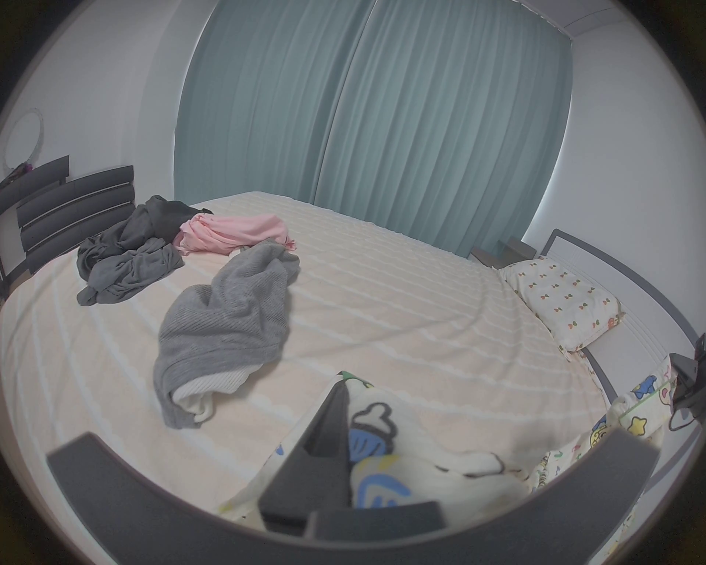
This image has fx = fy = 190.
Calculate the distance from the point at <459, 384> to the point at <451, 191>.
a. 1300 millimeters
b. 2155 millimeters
a

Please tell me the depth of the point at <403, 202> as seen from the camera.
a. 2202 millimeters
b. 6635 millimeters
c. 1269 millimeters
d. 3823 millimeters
c

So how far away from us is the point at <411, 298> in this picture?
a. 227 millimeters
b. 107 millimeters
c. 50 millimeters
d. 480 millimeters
d

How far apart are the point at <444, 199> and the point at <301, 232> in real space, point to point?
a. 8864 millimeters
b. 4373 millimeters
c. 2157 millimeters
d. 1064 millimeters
d

